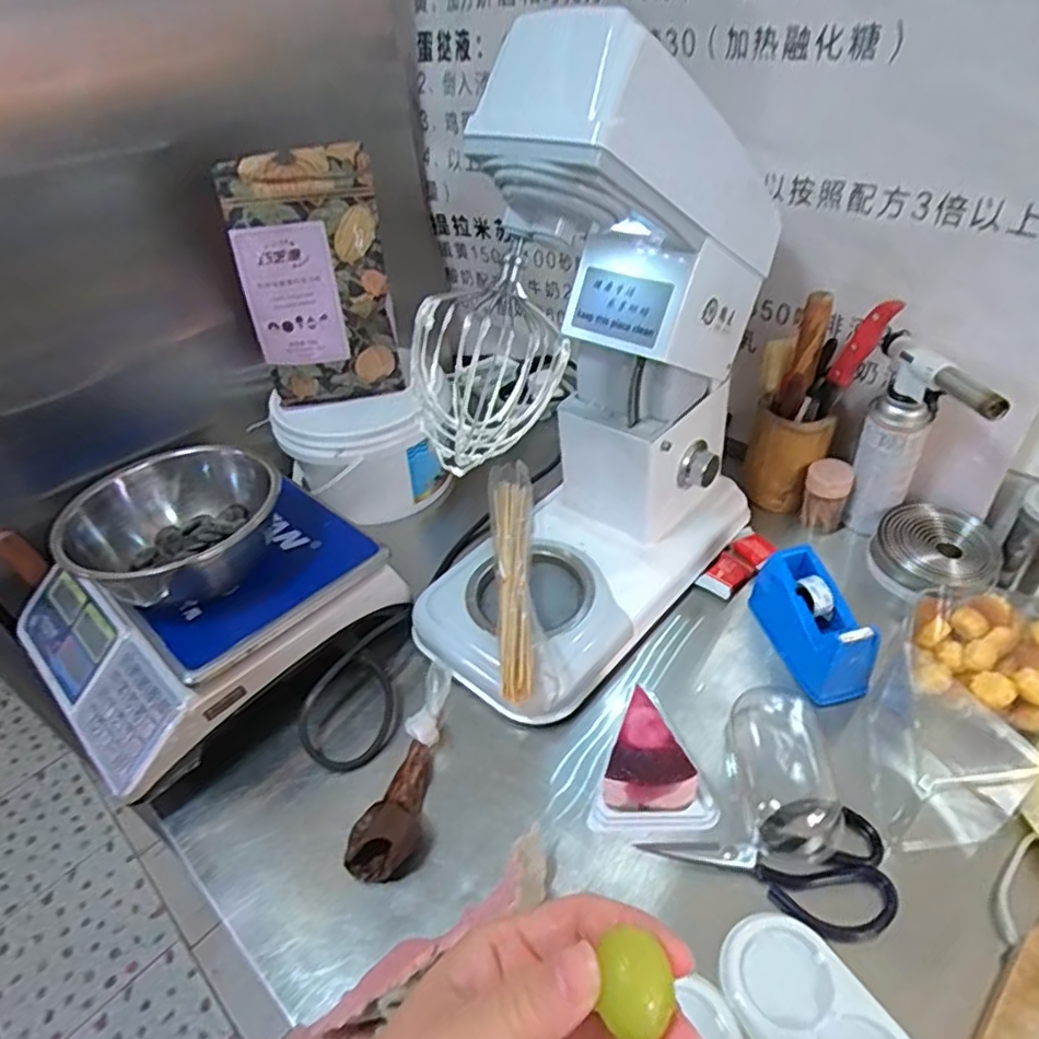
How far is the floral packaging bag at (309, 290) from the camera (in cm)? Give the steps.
Opposite edges: (291, 148), (335, 402)
True span ~ 30.6 cm
Span in the image = sqrt((335 - 291)**2 + (402 - 148)**2) = 258 px
Focal length ~ 670 px
Distance = focal length * true span / span in the image = 670 * 30.6 / 258 = 79.5 cm
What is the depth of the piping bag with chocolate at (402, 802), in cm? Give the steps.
Opposite edges: (450, 675), (353, 878)
True span ~ 20.8 cm
Span in the image = sqrt((450 - 353)**2 + (878 - 675)**2) = 225 px
Distance = focal length * true span / span in the image = 670 * 20.8 / 225 = 61.9 cm
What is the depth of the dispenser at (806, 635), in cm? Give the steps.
Opposite edges: (763, 564), (865, 692)
True span ~ 16.4 cm
Span in the image = sqrt((865 - 763)**2 + (692 - 564)**2) = 164 px
Distance = focal length * true span / span in the image = 670 * 16.4 / 164 = 67.0 cm
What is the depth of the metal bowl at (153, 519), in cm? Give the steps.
Opposite edges: (49, 540), (281, 488)
True span ~ 24.2 cm
Span in the image = sqrt((281 - 49)**2 + (540 - 488)**2) = 238 px
Distance = focal length * true span / span in the image = 670 * 24.2 / 238 = 68.1 cm
